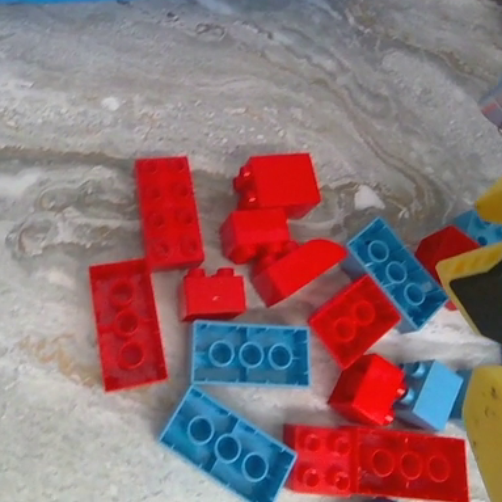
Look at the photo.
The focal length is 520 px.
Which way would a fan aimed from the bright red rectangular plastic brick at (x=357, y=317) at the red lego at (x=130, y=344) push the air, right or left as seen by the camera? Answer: left
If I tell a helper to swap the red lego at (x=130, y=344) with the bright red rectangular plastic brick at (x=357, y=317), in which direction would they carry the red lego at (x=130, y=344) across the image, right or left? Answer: right
